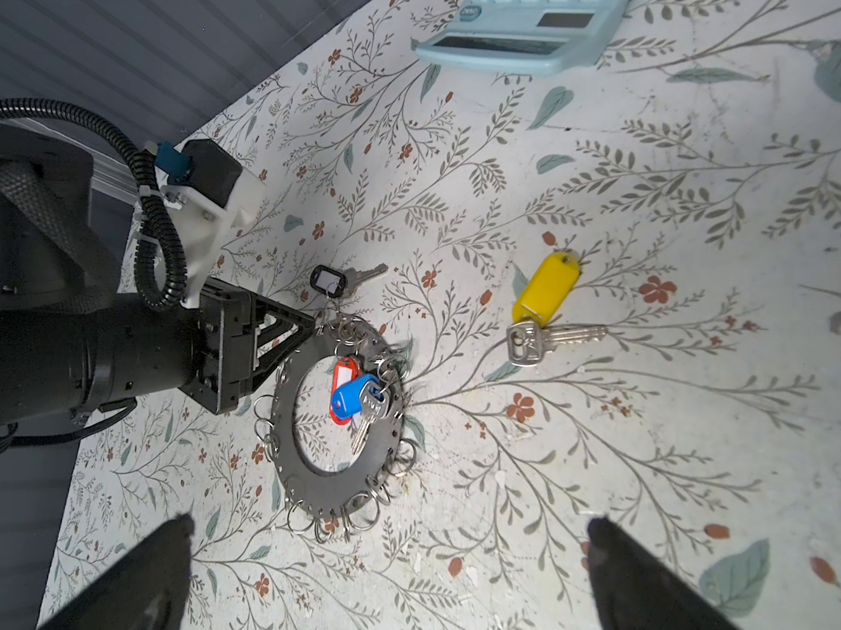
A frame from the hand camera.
If you scatter-plot the objects' pixel coordinates on matplotlib's default y-up axes without inverting them, which of the calculator or the yellow-tagged key seen at (551,284) is plotted higher?
the yellow-tagged key
Scanning the photo from top to bottom, which of the yellow-tagged key seen at (551,284) or the calculator would you reach first?
the calculator
Suppose the calculator was the goal and the gripper had been traveling to the right as the camera sees it. Has it stopped short or overshot?
stopped short
Judged from the camera's view, is the sentence 'the calculator is not on the gripper's left' true or false?
true
